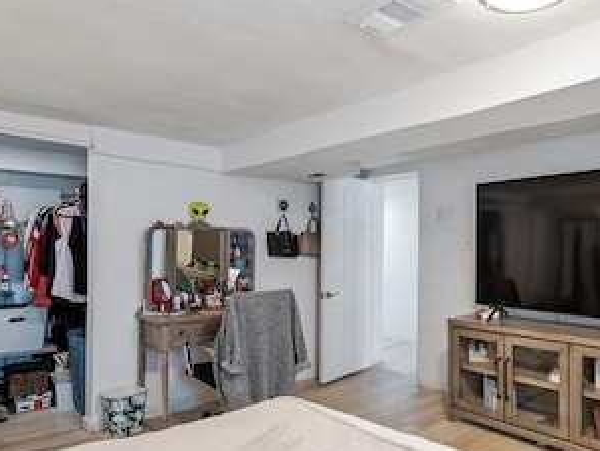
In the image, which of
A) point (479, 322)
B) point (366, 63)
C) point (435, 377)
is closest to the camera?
point (366, 63)

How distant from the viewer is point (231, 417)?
2.00m

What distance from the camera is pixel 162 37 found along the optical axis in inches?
82.7

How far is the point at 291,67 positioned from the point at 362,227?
285 cm

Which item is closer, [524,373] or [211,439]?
[211,439]

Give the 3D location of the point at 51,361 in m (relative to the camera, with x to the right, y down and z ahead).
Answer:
(-1.97, 1.15, 4.57)

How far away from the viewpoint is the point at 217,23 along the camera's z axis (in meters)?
1.92

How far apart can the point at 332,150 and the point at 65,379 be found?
307 cm

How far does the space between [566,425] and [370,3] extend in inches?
104

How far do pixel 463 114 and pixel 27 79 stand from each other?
2.25m

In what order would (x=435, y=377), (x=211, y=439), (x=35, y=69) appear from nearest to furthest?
1. (x=211, y=439)
2. (x=35, y=69)
3. (x=435, y=377)

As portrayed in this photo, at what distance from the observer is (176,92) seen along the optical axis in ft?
9.29

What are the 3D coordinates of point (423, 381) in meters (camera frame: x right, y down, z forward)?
(1.21, 1.47, 4.22)

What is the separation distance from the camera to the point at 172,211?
13.7ft

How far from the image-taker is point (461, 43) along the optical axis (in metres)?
1.84

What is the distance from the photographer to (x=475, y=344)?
328cm

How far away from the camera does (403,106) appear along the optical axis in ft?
8.02

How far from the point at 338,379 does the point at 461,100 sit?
3370mm

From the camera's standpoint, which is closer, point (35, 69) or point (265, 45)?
point (265, 45)

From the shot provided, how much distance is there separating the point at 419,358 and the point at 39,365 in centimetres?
321

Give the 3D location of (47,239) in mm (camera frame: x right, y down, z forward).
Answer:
(-1925, 120, 4400)

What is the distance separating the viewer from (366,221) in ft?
16.3

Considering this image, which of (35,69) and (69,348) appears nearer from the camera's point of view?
(35,69)
